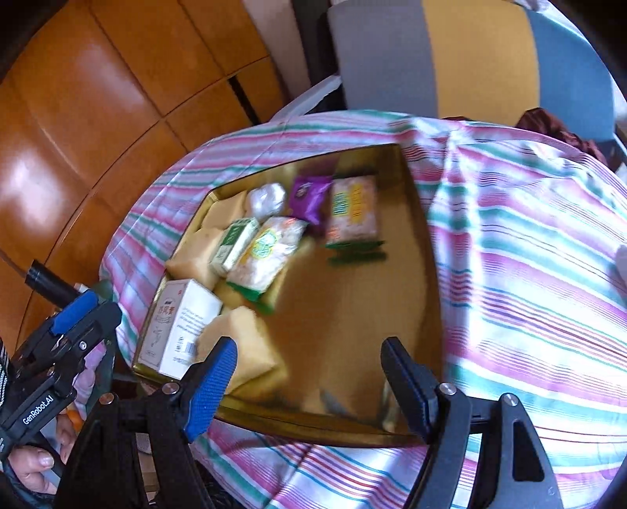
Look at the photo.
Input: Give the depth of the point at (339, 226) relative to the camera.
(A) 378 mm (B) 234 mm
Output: B
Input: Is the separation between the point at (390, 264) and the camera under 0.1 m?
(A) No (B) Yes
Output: A
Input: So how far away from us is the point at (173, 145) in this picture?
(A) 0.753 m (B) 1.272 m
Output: A
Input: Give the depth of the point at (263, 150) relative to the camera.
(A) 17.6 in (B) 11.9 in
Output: A
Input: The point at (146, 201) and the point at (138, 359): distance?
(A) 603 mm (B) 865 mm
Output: A
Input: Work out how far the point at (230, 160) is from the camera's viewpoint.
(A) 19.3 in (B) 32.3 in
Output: A
